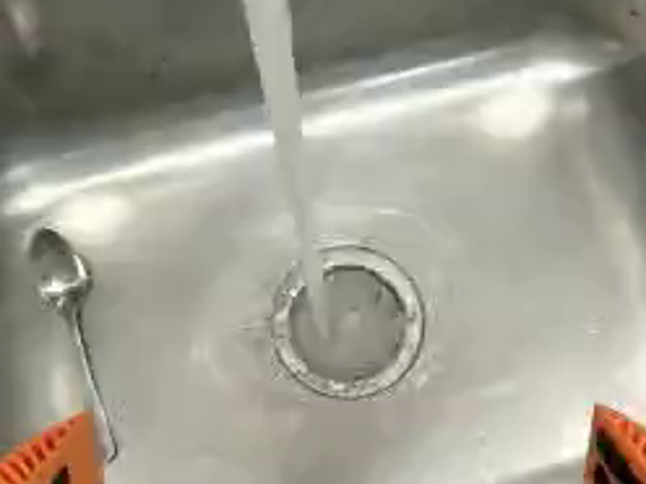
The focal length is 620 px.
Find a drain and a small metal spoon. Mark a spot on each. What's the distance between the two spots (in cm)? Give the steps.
Drain: at (373, 339), depth: about 45.1 cm
Small metal spoon: at (61, 269), depth: about 44.4 cm
Gap across the image: about 22.9 cm
Depth gap = 45.1 - 44.4 = 0.7 cm
Straight-line distance = sqrt(gap across the image^2 + depth gap^2) = sqrt(22.9^2 + 0.7^2) = 22.9 cm
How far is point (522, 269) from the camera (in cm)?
45.6
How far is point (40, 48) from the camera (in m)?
0.364
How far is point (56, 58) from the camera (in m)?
0.374
